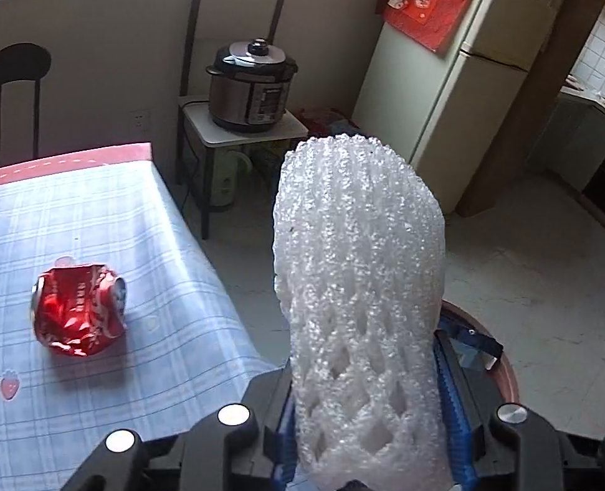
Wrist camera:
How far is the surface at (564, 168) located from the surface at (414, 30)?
about 2155 mm
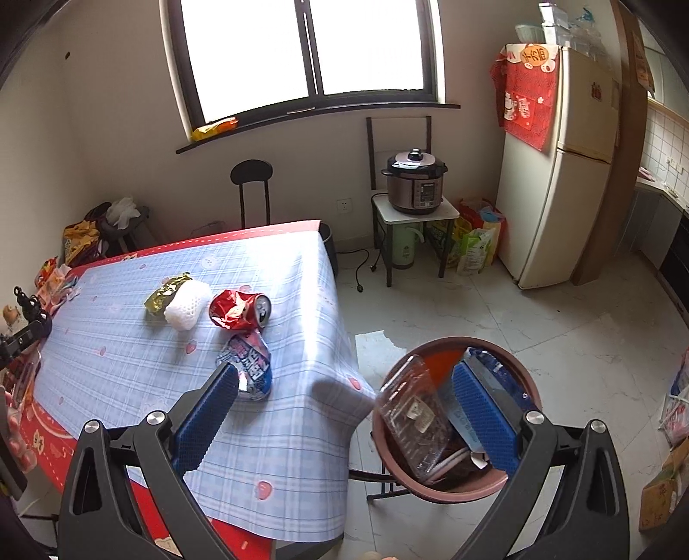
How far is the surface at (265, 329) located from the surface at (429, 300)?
about 1119 mm
